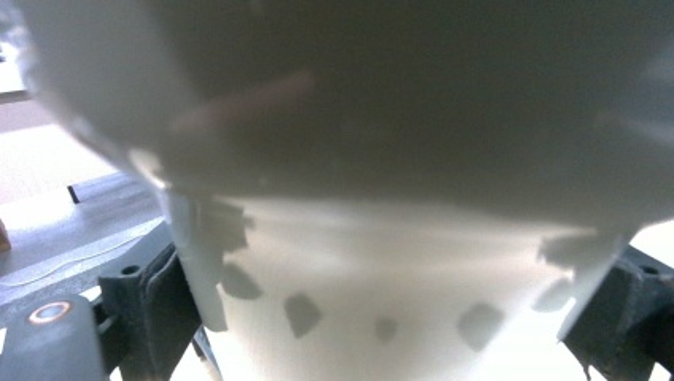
Is distance camera to the point at (115, 286) smaller than 30 millimetres? Yes or no? Answer: no
Which one is more distant from the lens: the point at (15, 159) or the point at (145, 223)? Answer: point at (145, 223)
From the camera's viewpoint, is the point at (134, 272) closer in than the point at (10, 145)? Yes or no? Answer: yes
What's the camera depth reading for the point at (56, 215) in millimetres? Just the number. Answer: 1738
Give the depth of the point at (27, 221) relative to the camera. Report lengths in millimetres. Just the number. Answer: 1693
